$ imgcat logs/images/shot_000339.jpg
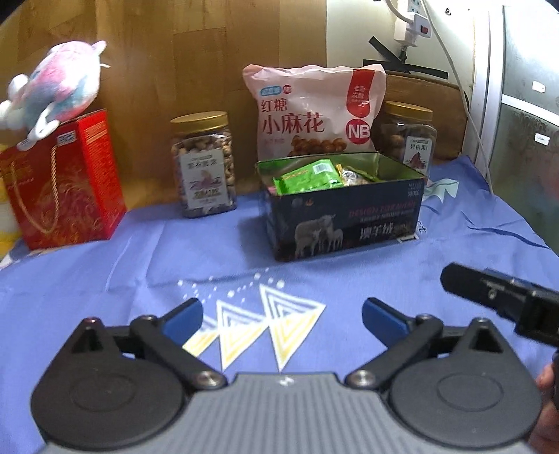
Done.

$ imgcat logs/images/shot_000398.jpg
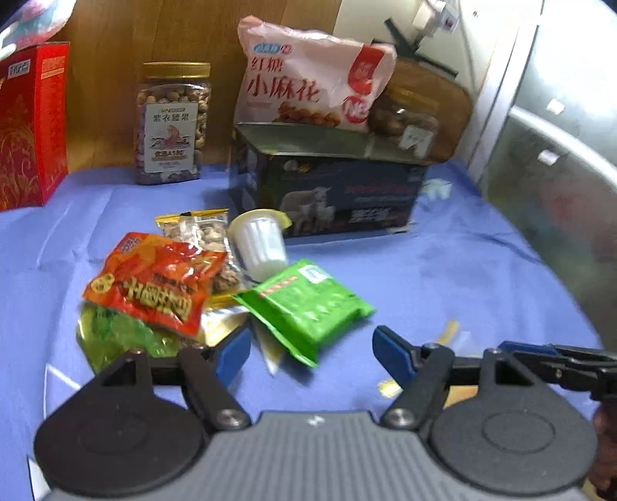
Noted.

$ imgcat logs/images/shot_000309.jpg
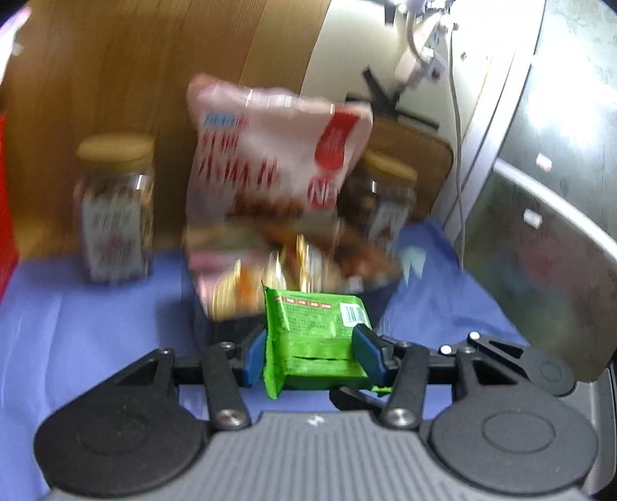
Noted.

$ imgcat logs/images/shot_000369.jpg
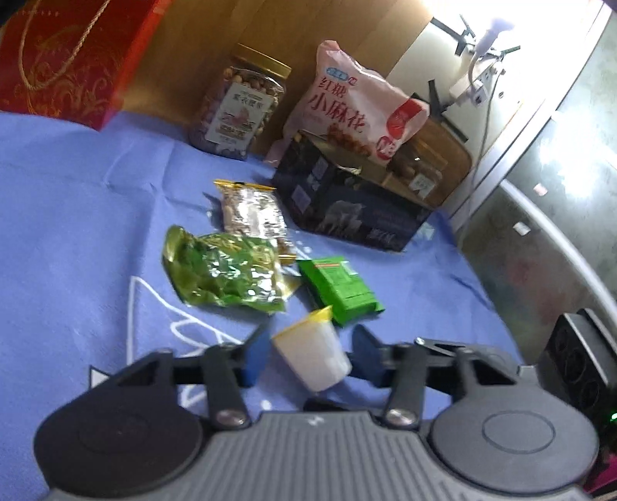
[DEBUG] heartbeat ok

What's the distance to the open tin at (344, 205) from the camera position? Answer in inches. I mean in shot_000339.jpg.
Roughly 10.8 in.
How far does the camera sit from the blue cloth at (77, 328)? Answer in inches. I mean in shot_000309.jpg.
Roughly 8.0 in.
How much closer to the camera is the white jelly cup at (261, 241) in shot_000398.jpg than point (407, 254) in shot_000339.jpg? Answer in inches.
3.0 in.
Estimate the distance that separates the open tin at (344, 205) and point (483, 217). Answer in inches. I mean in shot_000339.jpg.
Roughly 11.8 in.
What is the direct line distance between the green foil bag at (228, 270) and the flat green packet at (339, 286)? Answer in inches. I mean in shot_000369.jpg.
Roughly 3.7 in.
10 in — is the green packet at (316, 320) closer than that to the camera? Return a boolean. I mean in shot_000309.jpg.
True
